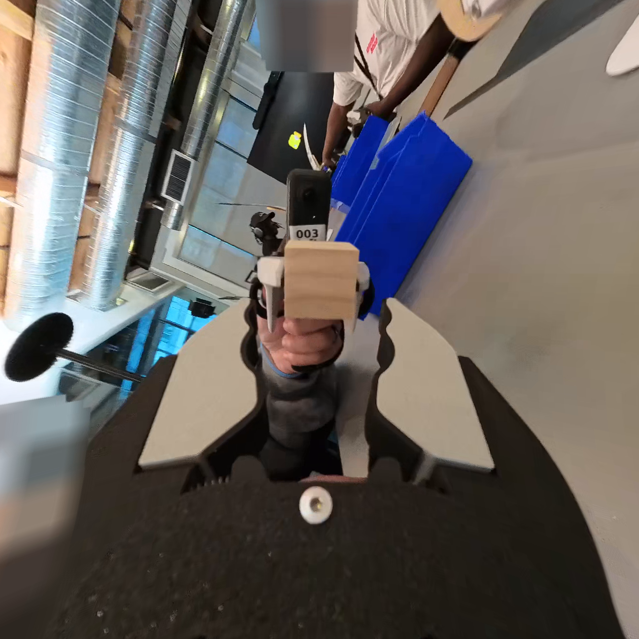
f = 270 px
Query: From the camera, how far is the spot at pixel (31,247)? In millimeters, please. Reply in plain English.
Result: About 2342 millimeters from the camera.
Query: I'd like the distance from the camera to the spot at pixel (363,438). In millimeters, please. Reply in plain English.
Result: The spot at pixel (363,438) sits about 350 millimeters away.
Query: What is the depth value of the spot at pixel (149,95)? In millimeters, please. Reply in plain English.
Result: I'd estimate 2641 millimeters.
